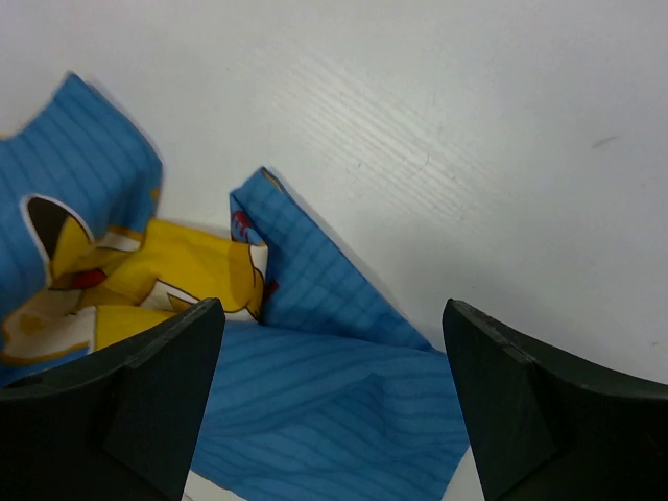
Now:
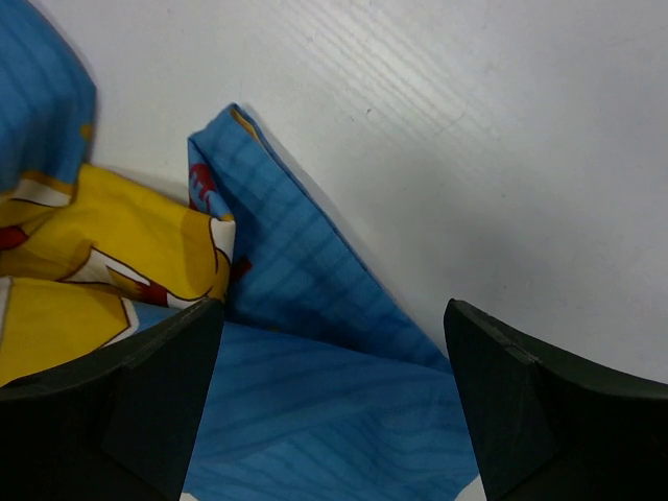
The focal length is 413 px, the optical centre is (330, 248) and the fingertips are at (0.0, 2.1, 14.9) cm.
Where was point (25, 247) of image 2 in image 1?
[104, 285]
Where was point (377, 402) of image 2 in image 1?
[378, 370]
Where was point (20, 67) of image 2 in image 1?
[112, 152]
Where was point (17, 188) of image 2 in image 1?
[103, 238]
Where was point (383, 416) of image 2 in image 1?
[385, 383]
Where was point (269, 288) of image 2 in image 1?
[293, 302]
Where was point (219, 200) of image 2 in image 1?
[255, 234]
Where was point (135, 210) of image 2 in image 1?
[191, 247]
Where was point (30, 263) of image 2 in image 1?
[107, 297]
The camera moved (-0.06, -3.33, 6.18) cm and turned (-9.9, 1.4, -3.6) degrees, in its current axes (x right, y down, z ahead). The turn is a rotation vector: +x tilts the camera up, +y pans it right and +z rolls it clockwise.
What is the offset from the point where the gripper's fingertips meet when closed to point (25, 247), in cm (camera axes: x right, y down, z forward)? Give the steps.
In image 1: (104, 285)
Lens distortion: small
With the camera's turn undone = (104, 285) rotated by (9.9, -1.4, 3.6) degrees = (90, 199)
Disparity in x = 90 - 25 = 65 px
Pixels from centre = 90 - 330 = -240 px
Depth = (focal length * move right - pixels from centre * move ahead) / disparity = (413 * (-0.06) - (-240) * 6.18) / 65 = (-24.78 - (-1483.2)) / 65 = 1458.42 / 65 = 22.4 cm
Right of the camera: about -16.8 cm
Down from the camera: about -0.1 cm
From the fingertips = (right, down, depth) - fingertips = (-16.8, -0.1, 22.4) - (0.0, 2.1, 14.9) = (-16.8, -2.2, 7.5) cm
Would closing now pinch that exact spot? no
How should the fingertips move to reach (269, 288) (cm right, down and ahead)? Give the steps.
In image 1: (293, 302)
Lens distortion: small
With the camera's turn undone = (293, 302) rotated by (9.9, -1.4, 3.6) degrees = (282, 228)
Disparity in y = 228 - 288 = -60 px
Pixels from centre = 228 - 248 = -20 px
Depth = (focal length * move down - pixels from centre * move ahead) / disparity = (413 * (-3.33) - (-20) * 6.18) / (-60) = (-1375.29 - (-123.6)) / (-60) = -1251.69 / (-60) = 20.9 cm
Right of the camera = (x - centre x) * depth / focal length = (269 - 330) * 20.9 / 413 = -3.1 cm
Down from the camera = (y - centre y) * depth / focal length = (288 - 248) * 20.9 / 413 = 2.0 cm
From the fingertips = (right, down, depth) - fingertips = (-3.1, 2.0, 20.9) - (0.0, 2.1, 14.9) = (-3.1, -0.1, 6.0) cm
Would closing now pinch that exact spot? no
